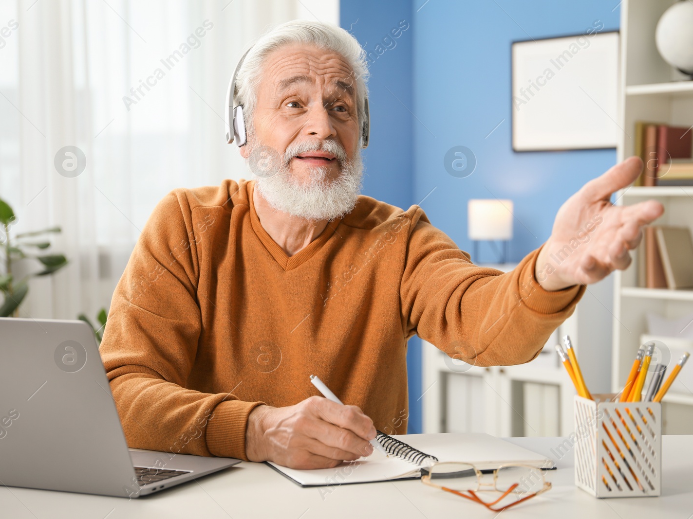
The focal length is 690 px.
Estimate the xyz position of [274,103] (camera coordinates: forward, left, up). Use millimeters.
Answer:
(1484, 153, 333)

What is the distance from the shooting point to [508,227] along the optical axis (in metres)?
3.37

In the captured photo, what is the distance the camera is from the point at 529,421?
2.97 metres

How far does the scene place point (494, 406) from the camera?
3.04m

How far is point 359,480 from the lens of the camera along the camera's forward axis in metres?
0.87

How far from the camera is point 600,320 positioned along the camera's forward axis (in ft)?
9.72

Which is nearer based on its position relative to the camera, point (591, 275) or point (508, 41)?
point (591, 275)

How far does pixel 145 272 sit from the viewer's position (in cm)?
134

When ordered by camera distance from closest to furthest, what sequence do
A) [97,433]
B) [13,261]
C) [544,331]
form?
[97,433], [544,331], [13,261]

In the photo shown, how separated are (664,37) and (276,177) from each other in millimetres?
1988

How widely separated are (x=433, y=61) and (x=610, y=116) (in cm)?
106

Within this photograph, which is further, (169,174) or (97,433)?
(169,174)

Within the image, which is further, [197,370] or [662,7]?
[662,7]

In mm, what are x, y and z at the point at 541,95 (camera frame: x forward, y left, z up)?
(3462, -983, 826)

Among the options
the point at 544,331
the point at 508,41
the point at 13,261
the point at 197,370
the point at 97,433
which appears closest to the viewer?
the point at 97,433

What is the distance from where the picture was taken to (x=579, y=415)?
0.88 metres

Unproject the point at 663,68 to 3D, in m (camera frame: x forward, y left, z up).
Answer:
(2.87, -1.33, 0.80)

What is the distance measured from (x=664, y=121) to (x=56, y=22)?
2.45 metres

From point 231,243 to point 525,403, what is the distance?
1954 millimetres

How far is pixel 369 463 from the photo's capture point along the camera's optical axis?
94cm

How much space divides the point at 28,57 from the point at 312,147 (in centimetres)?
160

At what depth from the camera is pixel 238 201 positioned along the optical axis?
1520 mm

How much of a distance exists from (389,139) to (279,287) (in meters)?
2.55
